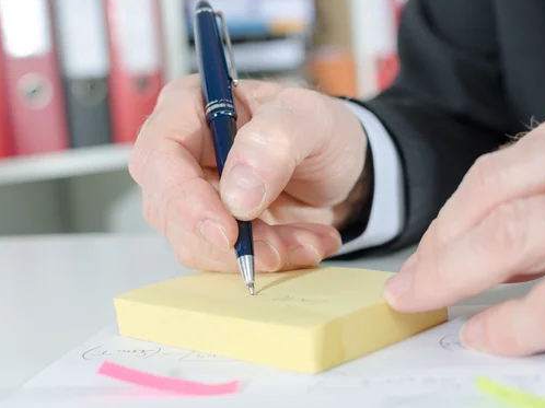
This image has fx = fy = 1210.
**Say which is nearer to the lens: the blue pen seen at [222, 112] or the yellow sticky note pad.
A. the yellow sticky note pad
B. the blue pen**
A

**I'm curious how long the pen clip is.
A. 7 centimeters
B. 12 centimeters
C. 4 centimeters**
C

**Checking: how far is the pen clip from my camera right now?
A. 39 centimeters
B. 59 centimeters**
B

